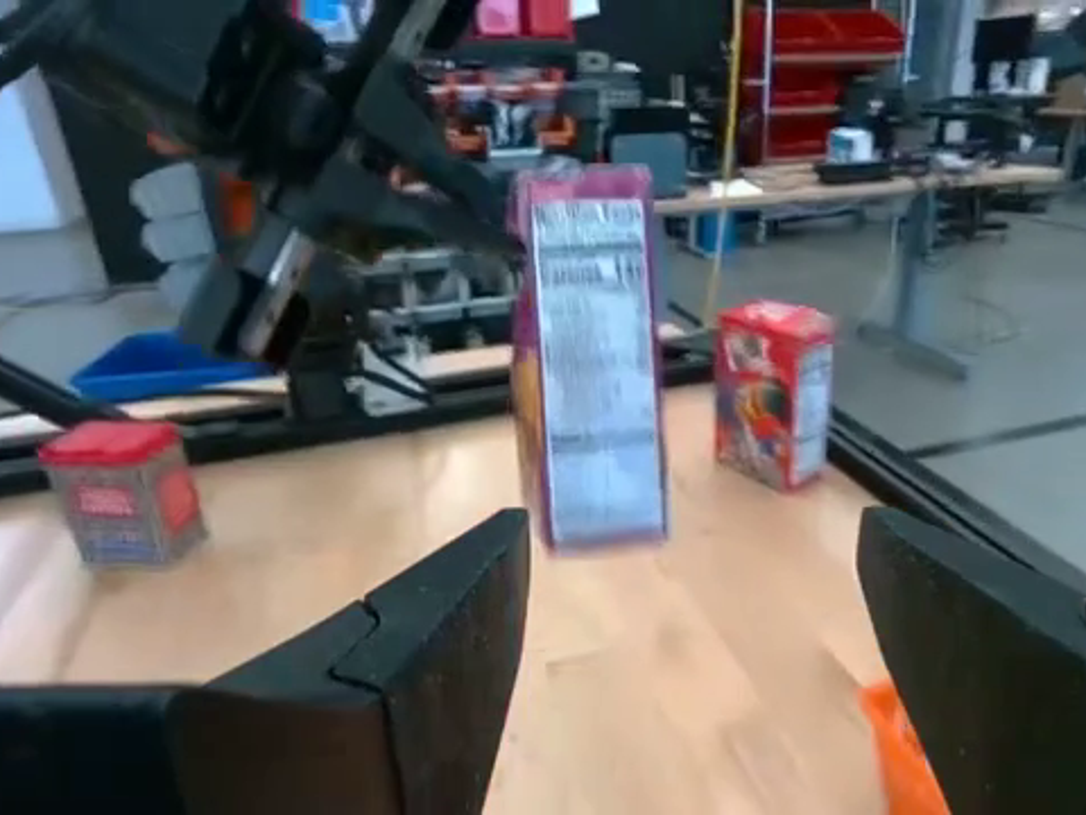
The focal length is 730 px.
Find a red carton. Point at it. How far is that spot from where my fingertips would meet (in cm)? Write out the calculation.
Where the fingertips would meet: pixel (691, 537), depth ~ 10.9 cm
Red carton: pixel (777, 336), depth ~ 47.5 cm
Forward = object depth - fingertip depth = 47.5 - 10.9 = 36.6 cm
Right of the fingertips ~ 9.1 cm
Down from the fingertips ~ -6.8 cm
Straight-line distance = sqrt(forward**2 + right**2 + down**2) = sqrt(36.6**2 + 9.1**2 + (-6.8)**2) = 38.3 cm
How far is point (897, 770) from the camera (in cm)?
26.9
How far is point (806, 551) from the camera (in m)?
0.453
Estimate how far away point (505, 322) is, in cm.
226.8
